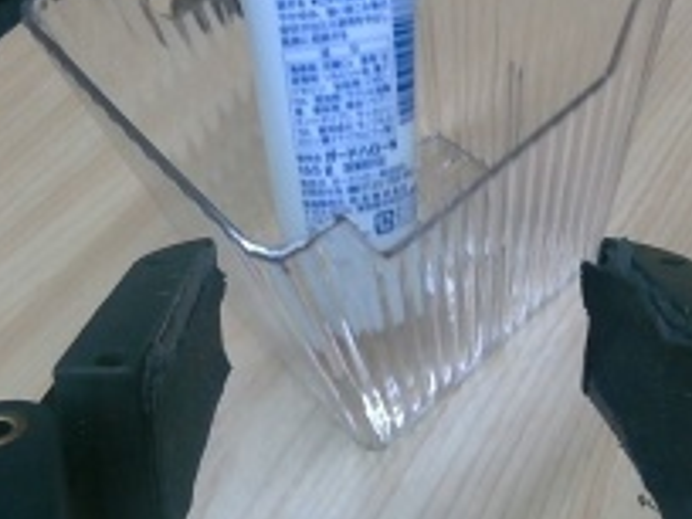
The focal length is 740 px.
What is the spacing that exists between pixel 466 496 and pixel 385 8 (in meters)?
0.13

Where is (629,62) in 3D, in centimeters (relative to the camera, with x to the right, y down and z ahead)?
(6.0, -4.1, 15.7)

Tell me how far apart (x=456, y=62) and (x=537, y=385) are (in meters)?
0.10

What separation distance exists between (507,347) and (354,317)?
0.283 ft

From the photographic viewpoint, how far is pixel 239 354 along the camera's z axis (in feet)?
0.77

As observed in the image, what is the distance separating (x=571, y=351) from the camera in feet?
0.70

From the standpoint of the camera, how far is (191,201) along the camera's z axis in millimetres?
136

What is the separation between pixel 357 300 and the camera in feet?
0.47

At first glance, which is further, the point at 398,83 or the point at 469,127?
the point at 469,127

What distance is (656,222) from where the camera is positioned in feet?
0.77

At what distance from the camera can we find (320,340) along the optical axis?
150 millimetres

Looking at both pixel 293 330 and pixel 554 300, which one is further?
pixel 554 300

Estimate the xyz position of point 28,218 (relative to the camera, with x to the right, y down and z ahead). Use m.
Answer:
(-0.123, -0.015, 0.289)

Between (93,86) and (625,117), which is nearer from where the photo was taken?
(93,86)

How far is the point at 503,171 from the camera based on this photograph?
14.9 centimetres

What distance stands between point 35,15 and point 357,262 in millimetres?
87

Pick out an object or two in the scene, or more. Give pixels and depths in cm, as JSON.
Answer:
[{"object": "cup", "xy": [388, 347], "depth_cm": 16.7}]

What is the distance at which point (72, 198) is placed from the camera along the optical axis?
0.952ft
